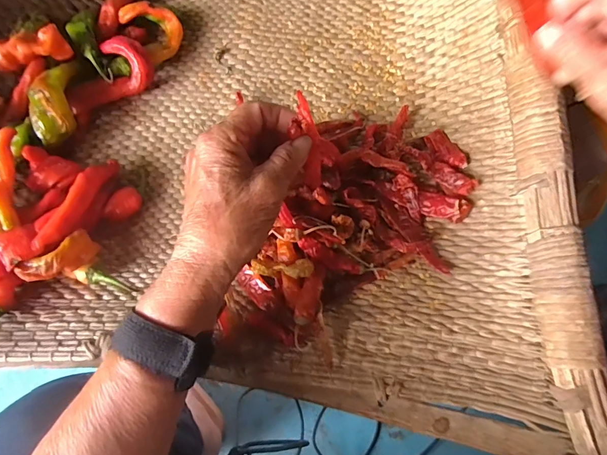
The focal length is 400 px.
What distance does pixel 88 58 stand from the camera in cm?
40.8

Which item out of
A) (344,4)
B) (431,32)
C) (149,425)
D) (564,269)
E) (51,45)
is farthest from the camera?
(344,4)

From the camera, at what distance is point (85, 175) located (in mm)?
356

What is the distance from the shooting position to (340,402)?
1.019ft

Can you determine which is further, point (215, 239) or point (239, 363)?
point (239, 363)

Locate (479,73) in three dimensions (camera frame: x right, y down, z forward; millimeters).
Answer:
(178, -155, 402)

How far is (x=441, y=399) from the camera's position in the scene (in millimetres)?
308

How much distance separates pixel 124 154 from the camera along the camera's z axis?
0.410 metres

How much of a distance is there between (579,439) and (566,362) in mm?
53

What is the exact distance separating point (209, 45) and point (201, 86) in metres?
0.062

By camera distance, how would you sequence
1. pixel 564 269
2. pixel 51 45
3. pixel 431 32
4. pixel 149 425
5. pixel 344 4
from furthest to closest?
pixel 344 4
pixel 431 32
pixel 51 45
pixel 564 269
pixel 149 425

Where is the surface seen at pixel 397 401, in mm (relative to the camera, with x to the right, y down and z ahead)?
(74, 137, 308)

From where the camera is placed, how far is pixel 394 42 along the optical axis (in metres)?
0.470

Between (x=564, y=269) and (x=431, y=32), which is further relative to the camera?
(x=431, y=32)

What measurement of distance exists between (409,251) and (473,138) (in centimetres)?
13.4

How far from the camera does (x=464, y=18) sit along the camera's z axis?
427 millimetres

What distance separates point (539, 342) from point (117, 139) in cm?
43.6

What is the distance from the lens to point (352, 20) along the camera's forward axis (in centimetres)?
49.0

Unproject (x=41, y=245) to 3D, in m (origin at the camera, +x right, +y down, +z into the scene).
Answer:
(-0.213, 0.015, 0.322)

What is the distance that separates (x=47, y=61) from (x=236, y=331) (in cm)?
34.0

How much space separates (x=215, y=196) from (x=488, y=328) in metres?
0.251

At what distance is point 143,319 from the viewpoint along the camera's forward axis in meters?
0.212

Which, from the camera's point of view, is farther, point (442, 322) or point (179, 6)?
point (179, 6)
